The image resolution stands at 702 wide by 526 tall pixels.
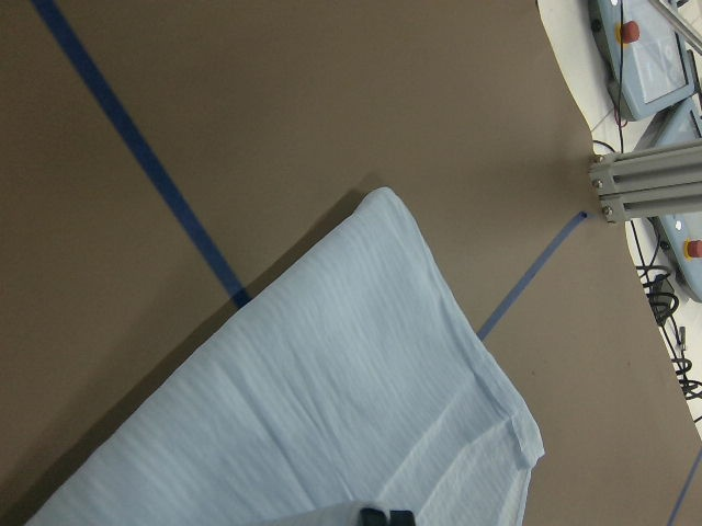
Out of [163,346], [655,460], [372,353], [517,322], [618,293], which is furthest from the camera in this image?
[655,460]

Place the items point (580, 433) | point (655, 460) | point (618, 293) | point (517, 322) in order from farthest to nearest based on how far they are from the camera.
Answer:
point (655, 460) > point (618, 293) > point (580, 433) > point (517, 322)

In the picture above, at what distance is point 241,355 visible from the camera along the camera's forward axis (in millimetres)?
300

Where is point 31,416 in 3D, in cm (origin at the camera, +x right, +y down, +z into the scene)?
(-15.2, 7.2, 24.1)

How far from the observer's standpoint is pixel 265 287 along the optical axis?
31.3 cm

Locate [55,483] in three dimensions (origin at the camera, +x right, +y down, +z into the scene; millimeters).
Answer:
(-144, 106, 246)

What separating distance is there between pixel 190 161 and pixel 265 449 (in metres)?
0.177

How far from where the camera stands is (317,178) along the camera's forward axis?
34.0 cm

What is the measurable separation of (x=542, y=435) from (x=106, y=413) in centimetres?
37.8

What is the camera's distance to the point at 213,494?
0.289m

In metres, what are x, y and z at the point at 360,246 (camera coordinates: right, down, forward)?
(0.006, -0.014, 0.358)

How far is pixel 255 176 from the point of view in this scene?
0.314 meters

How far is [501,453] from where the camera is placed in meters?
0.438

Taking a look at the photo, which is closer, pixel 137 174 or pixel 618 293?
pixel 137 174

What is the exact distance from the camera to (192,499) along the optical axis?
28.2cm

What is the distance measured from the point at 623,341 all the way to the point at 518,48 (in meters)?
0.334

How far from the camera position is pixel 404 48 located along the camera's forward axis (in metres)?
0.389

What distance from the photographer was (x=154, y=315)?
10.88 inches

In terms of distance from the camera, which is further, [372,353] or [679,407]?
[679,407]

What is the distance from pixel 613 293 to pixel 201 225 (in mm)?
458

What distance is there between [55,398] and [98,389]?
0.063ft

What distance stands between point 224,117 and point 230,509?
229mm
